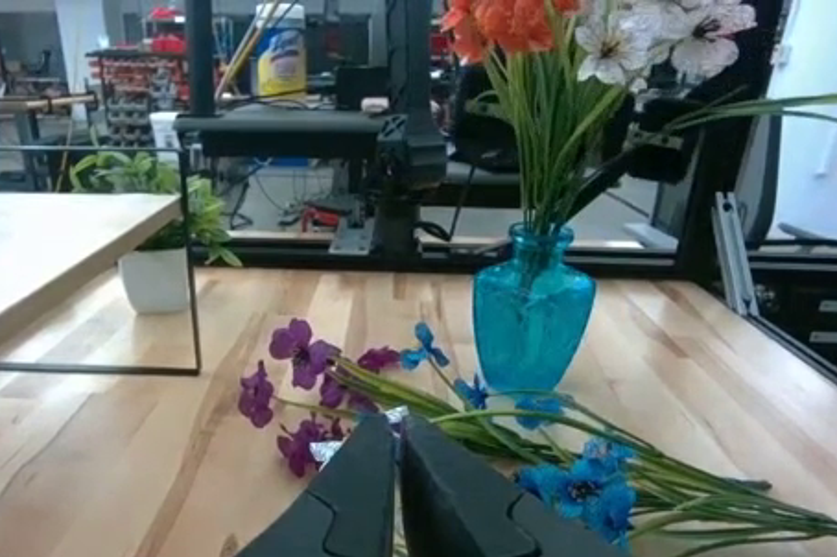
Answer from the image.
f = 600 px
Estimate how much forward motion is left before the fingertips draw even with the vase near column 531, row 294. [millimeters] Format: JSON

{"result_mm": 334}

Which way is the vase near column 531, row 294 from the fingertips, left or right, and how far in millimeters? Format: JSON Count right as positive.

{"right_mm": 130}

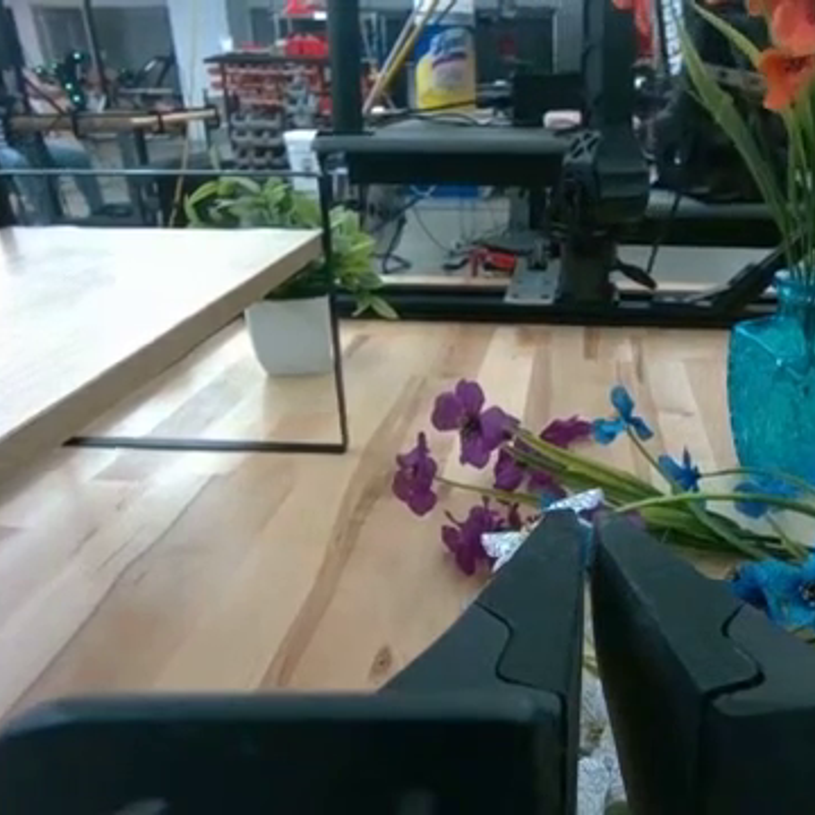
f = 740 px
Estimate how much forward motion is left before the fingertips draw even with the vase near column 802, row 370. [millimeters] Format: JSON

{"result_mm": 305}

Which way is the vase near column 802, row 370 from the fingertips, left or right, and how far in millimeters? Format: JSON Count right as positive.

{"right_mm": 150}

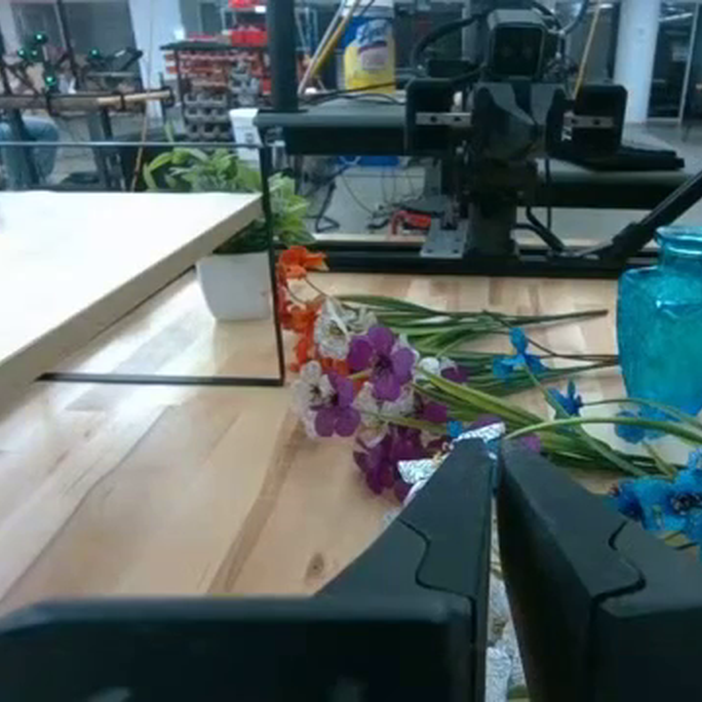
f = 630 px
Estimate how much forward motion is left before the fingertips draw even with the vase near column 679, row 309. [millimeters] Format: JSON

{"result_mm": 304}

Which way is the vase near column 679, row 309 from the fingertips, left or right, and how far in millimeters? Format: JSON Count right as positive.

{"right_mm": 148}

